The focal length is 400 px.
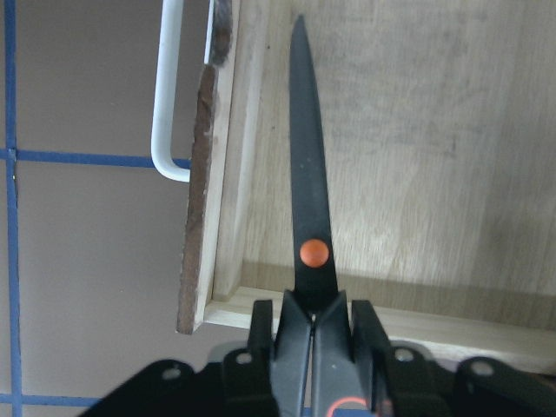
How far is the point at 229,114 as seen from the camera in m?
0.213

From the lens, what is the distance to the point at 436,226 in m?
0.252

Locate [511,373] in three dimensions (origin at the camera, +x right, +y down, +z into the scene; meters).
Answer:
(0.060, 0.043, 0.104)

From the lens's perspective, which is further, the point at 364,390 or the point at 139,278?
the point at 139,278

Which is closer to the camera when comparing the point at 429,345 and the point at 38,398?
the point at 429,345

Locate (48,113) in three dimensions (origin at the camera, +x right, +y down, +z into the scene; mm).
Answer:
(-217, -87, 372)

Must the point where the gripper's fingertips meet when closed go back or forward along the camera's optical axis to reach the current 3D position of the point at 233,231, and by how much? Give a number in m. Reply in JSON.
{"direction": "forward", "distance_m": 0.072}

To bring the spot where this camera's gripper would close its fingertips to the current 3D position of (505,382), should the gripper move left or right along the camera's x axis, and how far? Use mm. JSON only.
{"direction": "right", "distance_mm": 44}

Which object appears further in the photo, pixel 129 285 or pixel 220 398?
pixel 129 285

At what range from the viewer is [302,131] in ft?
0.477

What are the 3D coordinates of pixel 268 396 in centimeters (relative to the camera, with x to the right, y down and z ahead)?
(-0.3, 4.3, 9.0)

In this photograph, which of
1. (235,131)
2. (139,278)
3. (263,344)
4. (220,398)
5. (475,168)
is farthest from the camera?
(139,278)

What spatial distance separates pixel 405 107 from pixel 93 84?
0.283m

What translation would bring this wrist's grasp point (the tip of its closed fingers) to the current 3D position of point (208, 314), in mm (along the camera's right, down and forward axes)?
(-54, 3, 71)

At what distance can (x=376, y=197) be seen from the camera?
253 mm

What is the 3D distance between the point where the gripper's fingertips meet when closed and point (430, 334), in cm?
10.8

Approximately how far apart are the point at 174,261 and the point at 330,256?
26.9 cm

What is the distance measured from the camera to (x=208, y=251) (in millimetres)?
216

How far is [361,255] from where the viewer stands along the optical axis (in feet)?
0.848

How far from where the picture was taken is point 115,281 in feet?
1.247

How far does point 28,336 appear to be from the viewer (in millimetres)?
383

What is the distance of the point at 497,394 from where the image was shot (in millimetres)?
96

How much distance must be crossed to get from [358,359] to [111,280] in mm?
304

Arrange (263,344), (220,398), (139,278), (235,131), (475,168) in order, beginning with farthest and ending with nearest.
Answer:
(139,278) > (475,168) > (235,131) > (263,344) > (220,398)

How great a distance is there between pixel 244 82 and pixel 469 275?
0.182 m

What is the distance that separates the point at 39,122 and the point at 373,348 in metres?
0.376

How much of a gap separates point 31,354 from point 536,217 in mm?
441
